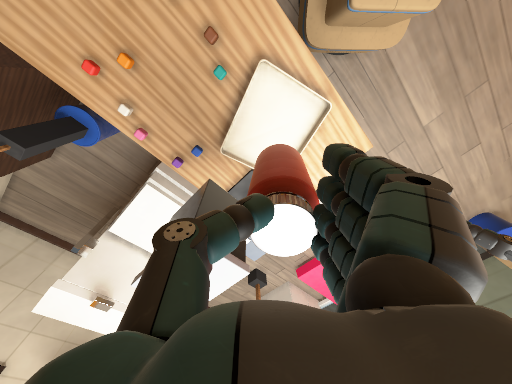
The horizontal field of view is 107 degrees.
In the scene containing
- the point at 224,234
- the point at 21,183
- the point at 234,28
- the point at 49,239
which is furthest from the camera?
the point at 49,239

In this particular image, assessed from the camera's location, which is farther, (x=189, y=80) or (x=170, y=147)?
(x=170, y=147)

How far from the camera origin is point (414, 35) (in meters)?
1.105

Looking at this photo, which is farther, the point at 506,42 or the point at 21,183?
the point at 21,183

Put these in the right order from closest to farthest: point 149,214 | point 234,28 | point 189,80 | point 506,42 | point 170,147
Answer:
point 234,28, point 189,80, point 170,147, point 149,214, point 506,42

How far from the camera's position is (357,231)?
0.114 m

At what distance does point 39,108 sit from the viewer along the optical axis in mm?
969

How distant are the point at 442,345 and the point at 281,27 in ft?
1.897

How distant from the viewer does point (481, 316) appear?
0.103 feet

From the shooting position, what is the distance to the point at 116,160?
4.611 feet

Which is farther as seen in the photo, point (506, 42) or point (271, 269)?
point (271, 269)

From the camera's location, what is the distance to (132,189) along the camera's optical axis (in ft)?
5.027

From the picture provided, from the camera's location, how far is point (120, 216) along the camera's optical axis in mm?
1043

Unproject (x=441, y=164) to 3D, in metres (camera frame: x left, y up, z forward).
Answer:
(-1.492, 0.221, 1.539)

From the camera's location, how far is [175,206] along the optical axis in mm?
1025

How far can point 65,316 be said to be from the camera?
3.044ft

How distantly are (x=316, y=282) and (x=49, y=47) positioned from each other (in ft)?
7.670

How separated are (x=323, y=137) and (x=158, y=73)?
0.476m

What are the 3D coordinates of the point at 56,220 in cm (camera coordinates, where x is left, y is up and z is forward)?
(172.4, -24.6, 165.3)

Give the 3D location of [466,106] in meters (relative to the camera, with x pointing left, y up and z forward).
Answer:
(-1.452, 0.590, 1.319)

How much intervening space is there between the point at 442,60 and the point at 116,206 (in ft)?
8.314

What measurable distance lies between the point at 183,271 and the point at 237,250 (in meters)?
0.207

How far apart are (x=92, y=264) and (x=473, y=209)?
2992 millimetres
